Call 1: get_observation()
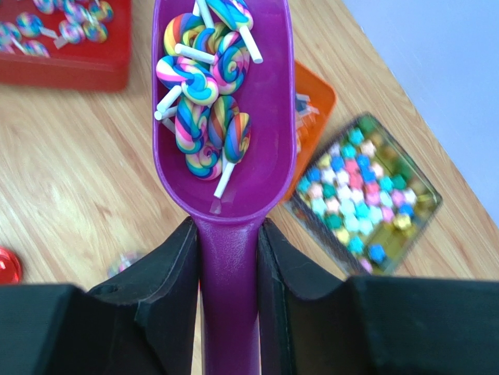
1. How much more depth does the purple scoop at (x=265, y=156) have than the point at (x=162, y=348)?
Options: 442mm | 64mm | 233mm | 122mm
64mm
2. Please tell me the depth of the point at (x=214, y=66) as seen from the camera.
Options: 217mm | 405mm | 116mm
116mm
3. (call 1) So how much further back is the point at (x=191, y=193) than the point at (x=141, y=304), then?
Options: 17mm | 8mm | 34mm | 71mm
71mm
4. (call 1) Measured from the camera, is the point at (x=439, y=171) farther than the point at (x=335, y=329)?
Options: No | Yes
Yes
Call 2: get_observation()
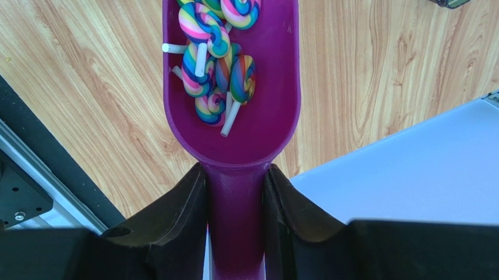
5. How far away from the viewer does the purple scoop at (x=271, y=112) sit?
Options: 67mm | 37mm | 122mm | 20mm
122mm
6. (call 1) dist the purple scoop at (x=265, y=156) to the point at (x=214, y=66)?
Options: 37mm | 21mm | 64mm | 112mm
37mm
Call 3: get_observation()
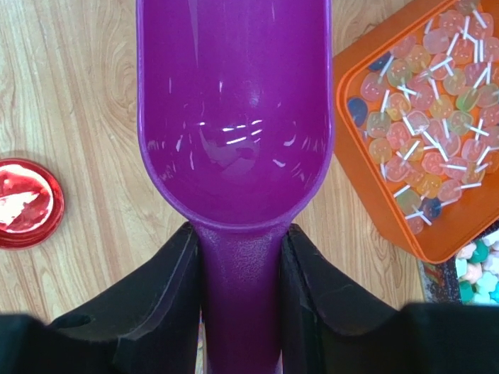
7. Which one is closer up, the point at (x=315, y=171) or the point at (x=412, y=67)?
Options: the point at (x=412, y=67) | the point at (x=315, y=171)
the point at (x=315, y=171)
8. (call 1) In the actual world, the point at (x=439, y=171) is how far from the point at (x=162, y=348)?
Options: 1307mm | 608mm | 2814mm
608mm
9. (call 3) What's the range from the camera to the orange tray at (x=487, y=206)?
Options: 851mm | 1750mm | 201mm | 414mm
414mm
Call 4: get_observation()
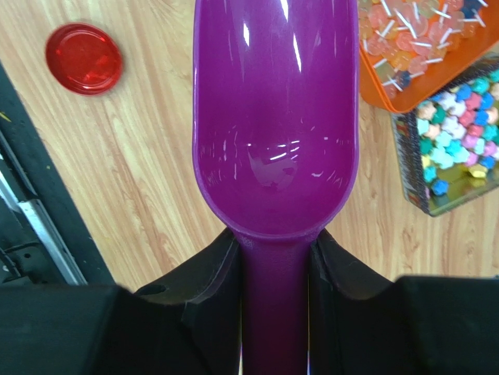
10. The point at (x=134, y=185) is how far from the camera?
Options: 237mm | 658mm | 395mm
395mm
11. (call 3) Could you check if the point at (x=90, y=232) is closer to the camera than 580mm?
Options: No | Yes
Yes
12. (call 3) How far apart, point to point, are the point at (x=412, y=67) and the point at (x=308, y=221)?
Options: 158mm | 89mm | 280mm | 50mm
158mm
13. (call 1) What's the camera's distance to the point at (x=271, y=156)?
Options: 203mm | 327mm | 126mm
126mm
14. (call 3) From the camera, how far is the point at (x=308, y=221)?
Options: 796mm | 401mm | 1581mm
401mm
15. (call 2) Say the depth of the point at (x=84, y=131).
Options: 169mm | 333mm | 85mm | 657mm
333mm
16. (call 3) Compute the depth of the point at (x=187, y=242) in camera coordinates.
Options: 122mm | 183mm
122mm
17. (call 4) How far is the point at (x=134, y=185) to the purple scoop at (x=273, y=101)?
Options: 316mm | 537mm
316mm
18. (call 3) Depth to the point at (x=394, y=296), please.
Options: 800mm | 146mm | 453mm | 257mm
453mm
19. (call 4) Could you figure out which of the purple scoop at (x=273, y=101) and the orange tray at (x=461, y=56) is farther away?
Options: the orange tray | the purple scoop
the orange tray
